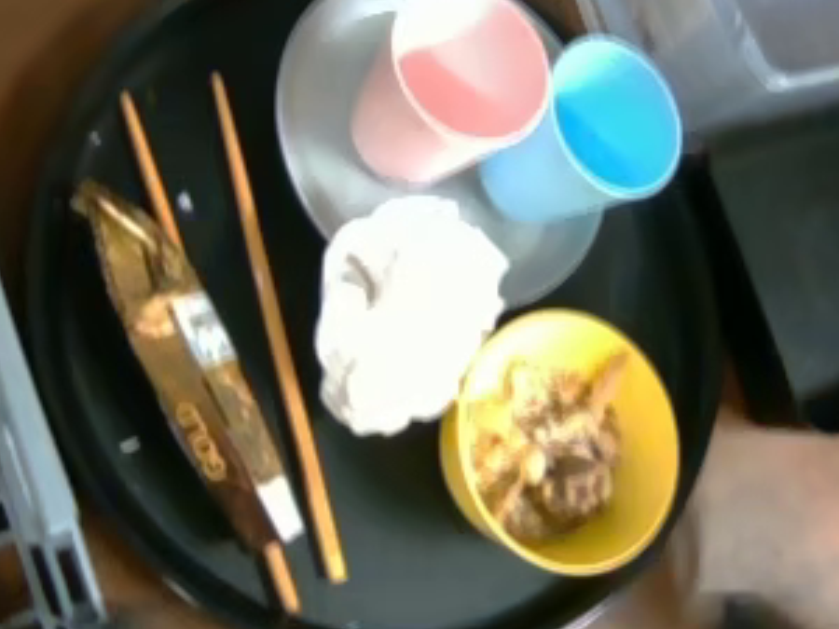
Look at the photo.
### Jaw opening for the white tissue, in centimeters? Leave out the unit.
7.6

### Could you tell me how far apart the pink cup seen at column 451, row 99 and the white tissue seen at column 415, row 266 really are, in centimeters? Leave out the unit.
8.0

